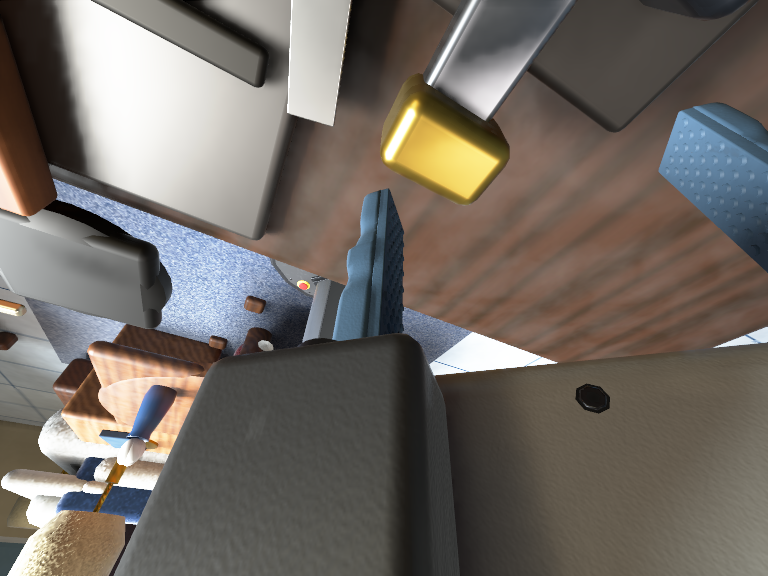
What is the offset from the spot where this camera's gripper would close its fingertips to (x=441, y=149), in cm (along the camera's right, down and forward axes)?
(1.8, -2.5, -0.2)

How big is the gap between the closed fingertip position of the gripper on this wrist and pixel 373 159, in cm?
10.7

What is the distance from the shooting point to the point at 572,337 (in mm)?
373

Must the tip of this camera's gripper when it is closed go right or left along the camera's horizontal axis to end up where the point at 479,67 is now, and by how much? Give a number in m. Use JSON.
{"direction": "right", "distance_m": 0.032}

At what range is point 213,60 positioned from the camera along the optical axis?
16.1 centimetres

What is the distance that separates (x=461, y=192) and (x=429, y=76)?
0.161 feet

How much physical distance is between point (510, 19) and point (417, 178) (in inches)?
2.51

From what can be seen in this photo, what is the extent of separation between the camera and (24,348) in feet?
6.984

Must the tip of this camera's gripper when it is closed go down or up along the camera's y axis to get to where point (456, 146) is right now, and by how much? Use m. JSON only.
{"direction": "up", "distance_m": 0.025}

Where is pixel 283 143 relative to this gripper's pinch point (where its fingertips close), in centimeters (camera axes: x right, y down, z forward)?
(-7.2, -6.1, 7.0)

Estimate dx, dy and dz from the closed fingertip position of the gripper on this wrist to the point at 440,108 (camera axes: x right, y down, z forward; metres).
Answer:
(0.016, -0.037, -0.010)

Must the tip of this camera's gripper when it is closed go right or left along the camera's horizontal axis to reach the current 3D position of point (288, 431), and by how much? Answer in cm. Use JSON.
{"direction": "left", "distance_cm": 1.6}

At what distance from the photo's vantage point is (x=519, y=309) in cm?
33.8

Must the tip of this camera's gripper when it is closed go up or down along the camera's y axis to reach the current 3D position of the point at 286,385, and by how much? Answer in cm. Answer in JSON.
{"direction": "down", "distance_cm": 4.6}

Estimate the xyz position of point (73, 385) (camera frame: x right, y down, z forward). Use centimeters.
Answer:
(-196.6, 61.7, 196.4)

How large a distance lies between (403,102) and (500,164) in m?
0.049

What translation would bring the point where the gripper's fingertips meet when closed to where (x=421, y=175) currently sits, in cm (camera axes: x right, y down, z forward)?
(1.1, -1.7, 0.8)

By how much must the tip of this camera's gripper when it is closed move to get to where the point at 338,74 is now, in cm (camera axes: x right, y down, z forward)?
(-3.1, -8.2, 3.5)

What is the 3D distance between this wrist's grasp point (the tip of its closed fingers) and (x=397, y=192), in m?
0.115

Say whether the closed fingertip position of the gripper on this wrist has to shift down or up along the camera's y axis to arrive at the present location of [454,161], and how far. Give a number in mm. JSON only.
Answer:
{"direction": "up", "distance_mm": 21}
